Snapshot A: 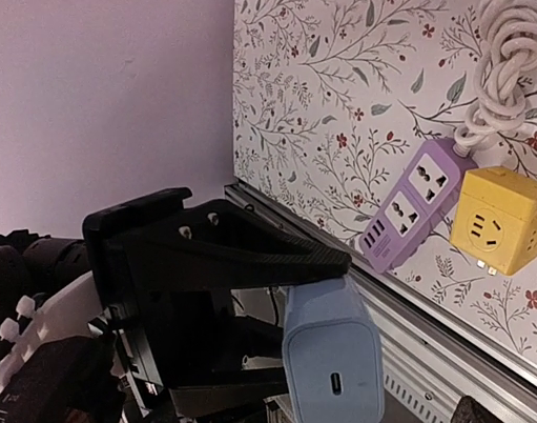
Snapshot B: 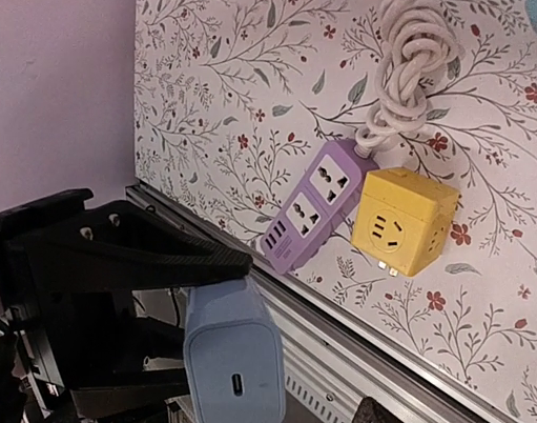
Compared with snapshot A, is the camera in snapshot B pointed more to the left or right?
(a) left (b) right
b
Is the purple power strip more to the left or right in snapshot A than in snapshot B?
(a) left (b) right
b
